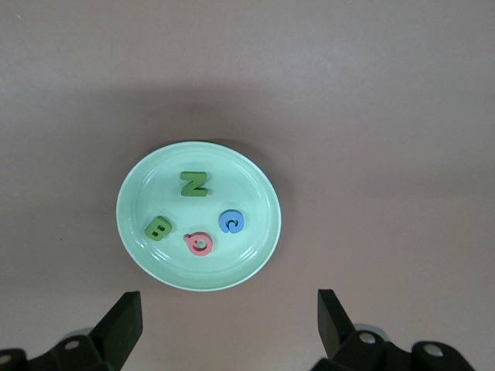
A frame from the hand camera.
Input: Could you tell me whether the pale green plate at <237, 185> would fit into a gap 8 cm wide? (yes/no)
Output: no
